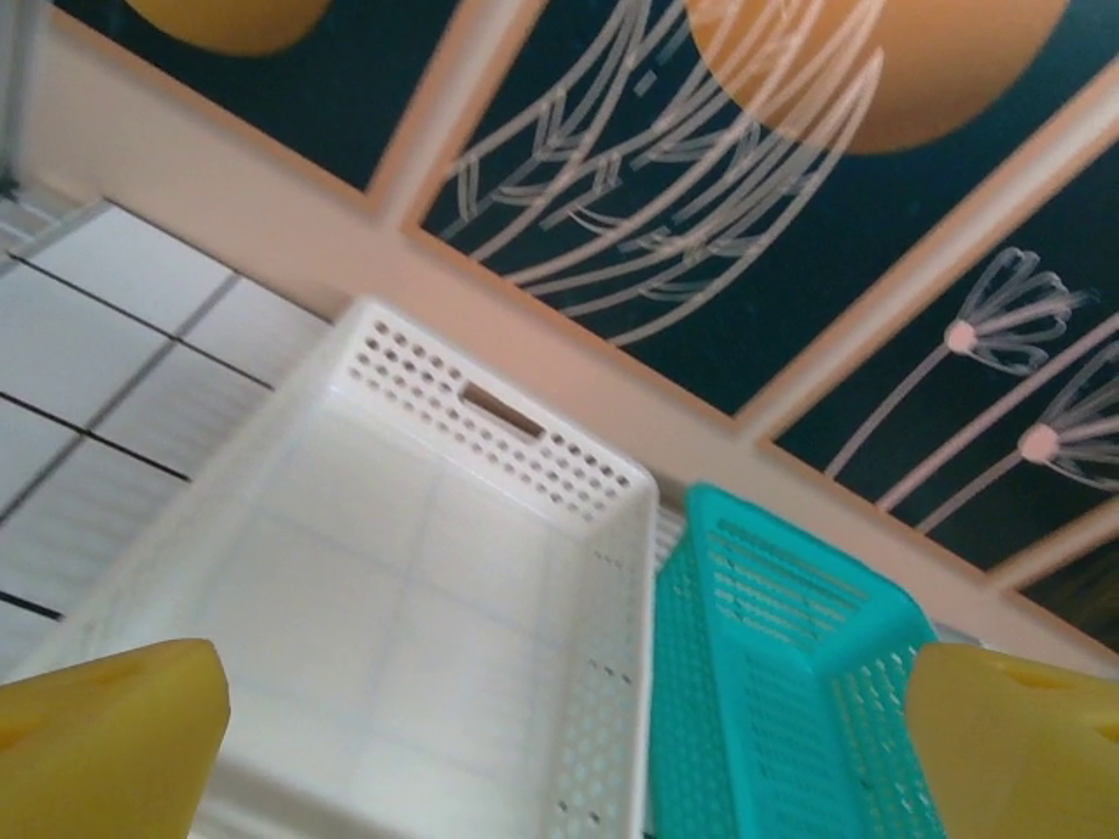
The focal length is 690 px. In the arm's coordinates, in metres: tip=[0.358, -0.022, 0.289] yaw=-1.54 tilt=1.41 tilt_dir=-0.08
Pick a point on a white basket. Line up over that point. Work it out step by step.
White basket: pixel (410, 558)
Spot straight below the gripper: below the image
Error right in the image: about 0.063 m
Error up in the image: about 0.244 m
Image right, in the arm's axes = (cos(yaw), sin(yaw)) = (cos(-1.54), sin(-1.54)) = (0.031, -1.000)
Image up, in the arm's axes = (-sin(yaw), cos(yaw)) = (1.000, 0.031)
Move = error right * image right + error up * image up = 0.063 * (0.031, -1.000) + 0.244 * (1.000, 0.031) = (0.246, -0.055) m
Target = tip + move = (0.358, -0.022) + (0.246, -0.055) = (0.604, -0.077) m
Distance to move = sqrt(0.246^2 + (-0.055)^2) = 0.252 m
Lined up before the move (within 0.02 m)? 0.252 >= 0.02, so no
